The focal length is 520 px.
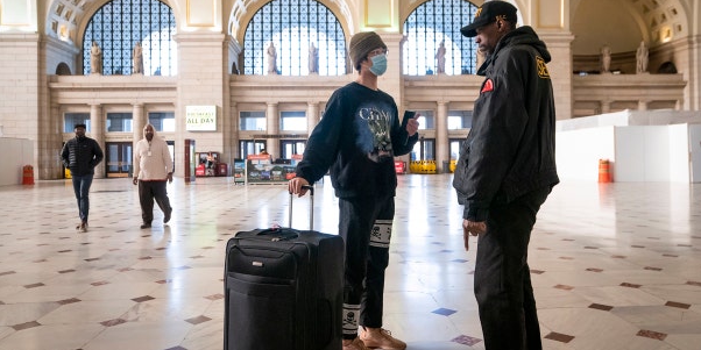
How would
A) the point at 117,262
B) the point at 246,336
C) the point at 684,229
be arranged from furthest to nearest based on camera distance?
the point at 684,229 → the point at 117,262 → the point at 246,336

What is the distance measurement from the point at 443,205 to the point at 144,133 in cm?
687

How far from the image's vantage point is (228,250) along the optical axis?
2.34 metres

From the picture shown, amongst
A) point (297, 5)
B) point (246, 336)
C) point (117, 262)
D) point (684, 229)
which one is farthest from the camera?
point (297, 5)

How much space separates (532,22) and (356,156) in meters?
33.4

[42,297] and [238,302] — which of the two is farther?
[42,297]

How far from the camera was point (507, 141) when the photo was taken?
2.19 meters

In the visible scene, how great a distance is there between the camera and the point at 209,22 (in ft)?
104

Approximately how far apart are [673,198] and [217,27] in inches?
1050

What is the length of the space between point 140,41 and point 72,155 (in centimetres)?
3361

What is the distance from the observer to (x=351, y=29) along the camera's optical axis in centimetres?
3516

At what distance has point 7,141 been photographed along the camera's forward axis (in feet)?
77.5

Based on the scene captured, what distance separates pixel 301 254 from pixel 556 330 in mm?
2086

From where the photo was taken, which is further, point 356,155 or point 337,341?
point 356,155

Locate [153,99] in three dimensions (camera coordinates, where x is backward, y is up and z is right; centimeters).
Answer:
(-3341, 487, -1270)

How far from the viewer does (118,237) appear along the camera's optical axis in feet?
25.2

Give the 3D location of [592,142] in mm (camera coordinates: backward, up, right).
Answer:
(-21782, 1370, 10149)

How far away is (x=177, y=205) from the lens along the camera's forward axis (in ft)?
42.5

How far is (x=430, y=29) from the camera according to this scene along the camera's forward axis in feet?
130

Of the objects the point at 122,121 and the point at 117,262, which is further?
the point at 122,121

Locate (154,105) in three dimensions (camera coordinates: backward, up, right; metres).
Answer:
(-33.91, 4.56, -12.81)

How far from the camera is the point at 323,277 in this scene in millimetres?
2259

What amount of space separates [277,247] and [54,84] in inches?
1399
